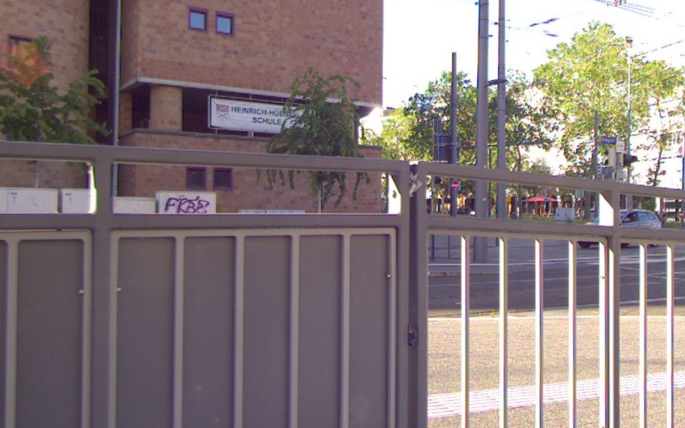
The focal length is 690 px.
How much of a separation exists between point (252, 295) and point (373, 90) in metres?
26.0

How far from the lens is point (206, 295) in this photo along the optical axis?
32.8ft

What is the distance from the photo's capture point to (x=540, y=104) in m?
61.3

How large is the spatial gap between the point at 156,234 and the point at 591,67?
5861 cm

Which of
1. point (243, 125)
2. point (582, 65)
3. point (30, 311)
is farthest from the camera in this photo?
point (582, 65)

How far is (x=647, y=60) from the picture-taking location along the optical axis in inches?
2359

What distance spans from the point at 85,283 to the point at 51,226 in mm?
3020

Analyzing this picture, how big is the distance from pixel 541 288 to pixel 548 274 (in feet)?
6.35

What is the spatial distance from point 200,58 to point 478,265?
64.5 feet

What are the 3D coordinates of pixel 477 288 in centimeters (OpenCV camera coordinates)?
(223, 118, 1119)

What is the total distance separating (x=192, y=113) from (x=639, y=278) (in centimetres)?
2988

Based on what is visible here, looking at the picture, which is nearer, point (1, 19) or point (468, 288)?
point (468, 288)

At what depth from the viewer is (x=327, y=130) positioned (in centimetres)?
2632

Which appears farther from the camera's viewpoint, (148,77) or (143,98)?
(143,98)

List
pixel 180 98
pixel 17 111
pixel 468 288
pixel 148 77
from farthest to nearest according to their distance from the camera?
pixel 180 98 → pixel 148 77 → pixel 17 111 → pixel 468 288

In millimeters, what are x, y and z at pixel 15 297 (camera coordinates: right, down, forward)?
(-4574, 1116, 10033)

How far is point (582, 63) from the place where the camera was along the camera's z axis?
64286 mm

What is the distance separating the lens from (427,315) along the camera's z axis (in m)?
8.52

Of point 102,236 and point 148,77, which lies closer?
point 102,236

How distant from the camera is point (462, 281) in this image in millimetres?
11951

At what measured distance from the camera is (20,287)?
1035 cm

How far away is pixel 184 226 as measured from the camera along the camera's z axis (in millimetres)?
14187

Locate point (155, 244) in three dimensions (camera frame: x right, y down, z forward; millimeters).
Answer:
(-3681, 571, 13948)
